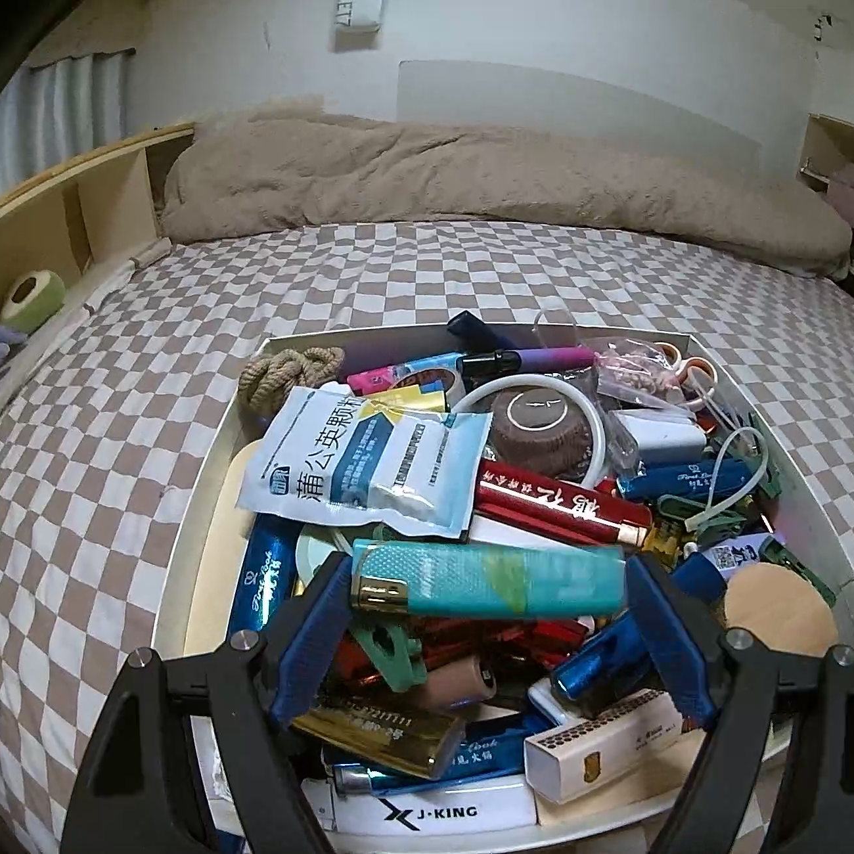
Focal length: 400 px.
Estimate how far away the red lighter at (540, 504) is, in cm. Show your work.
True size ≈ 6.7 cm
Endpoints: (476, 486), (646, 535)
Apparent size = sqrt((646 - 476)^2 + (535 - 486)^2) = 177 px
Distance = focal length * true size / apparent size = 400 * 6.7 / 177 = 15.1 cm
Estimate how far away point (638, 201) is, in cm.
72.9
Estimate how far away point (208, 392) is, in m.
0.344
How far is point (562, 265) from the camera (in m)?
0.607
